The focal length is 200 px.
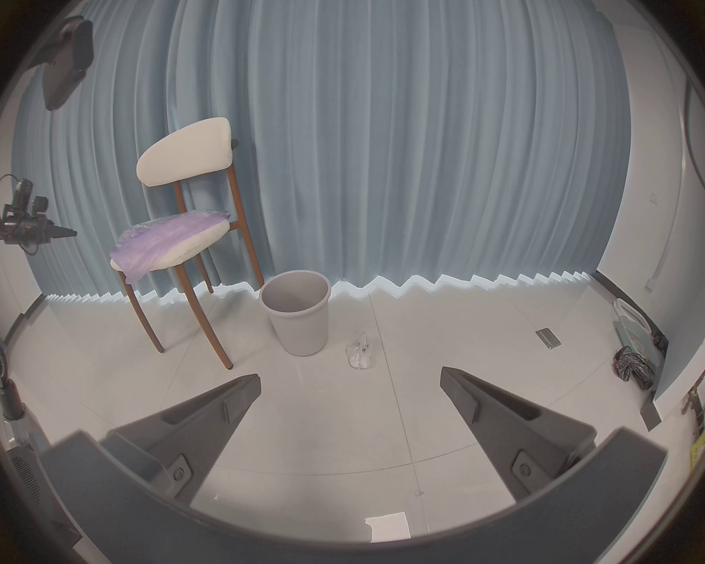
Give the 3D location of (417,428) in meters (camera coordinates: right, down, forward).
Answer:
(0.185, 0.419, 0.465)

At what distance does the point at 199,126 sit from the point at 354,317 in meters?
0.978

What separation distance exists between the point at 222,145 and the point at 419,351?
981mm

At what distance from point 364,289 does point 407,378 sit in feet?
1.686

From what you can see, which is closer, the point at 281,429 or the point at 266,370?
the point at 281,429

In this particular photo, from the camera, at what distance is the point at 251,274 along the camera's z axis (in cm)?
87.6

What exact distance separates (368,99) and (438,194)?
1.557 ft

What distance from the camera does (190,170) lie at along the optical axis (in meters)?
0.561

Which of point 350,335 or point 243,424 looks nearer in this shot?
point 243,424

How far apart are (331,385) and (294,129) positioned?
2.924ft

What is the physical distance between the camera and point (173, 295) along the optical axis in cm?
88.2

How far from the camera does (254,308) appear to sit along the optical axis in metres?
0.870

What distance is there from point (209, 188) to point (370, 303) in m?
0.911

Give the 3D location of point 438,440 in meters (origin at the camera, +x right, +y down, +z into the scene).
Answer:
(0.241, 0.444, 0.429)

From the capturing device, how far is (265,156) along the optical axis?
0.607 metres

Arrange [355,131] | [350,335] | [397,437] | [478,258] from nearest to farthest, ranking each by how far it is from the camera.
1. [397,437]
2. [355,131]
3. [350,335]
4. [478,258]

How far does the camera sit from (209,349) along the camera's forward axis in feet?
2.166

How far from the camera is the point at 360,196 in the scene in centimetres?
71.4

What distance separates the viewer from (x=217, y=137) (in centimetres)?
46.0

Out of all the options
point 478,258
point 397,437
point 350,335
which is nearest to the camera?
point 397,437

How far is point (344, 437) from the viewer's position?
0.452 m

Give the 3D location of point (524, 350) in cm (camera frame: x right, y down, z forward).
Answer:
(74.5, 29.7, 65.0)

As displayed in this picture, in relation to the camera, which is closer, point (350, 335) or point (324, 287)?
point (324, 287)
